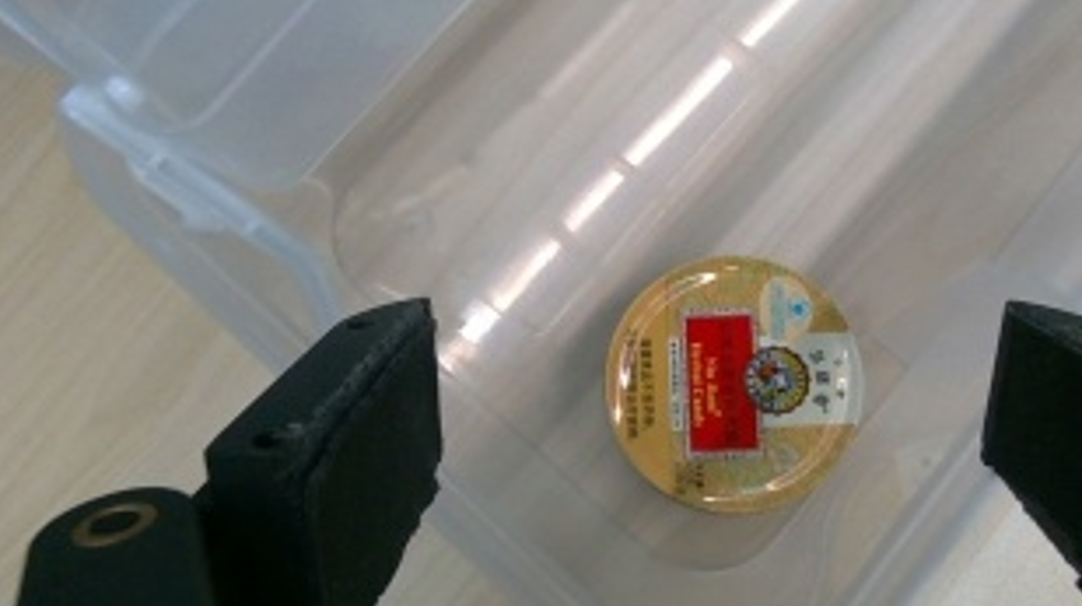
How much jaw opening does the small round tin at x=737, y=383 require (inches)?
I'd say 2.7 in.
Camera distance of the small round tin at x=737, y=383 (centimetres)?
Around 20.5 cm.
